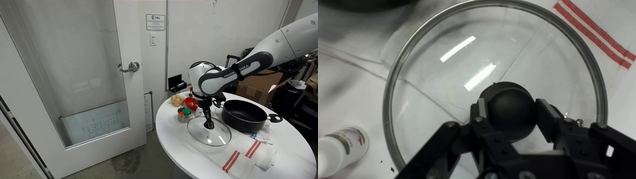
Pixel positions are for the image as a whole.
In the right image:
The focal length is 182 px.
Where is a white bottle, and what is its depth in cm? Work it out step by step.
Position in the image: (345, 146)
Edges: (333, 132), (346, 166)
Size in pixels = √((346 - 333)² + (166 - 132)²) = 36 px
Actual size ≈ 4.0 cm
Distance from the camera = focal length · actual size / size in pixels = 182 · 4.0 / 36 = 20.2 cm
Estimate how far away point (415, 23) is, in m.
0.241
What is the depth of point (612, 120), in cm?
27.0
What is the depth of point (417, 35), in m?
0.200
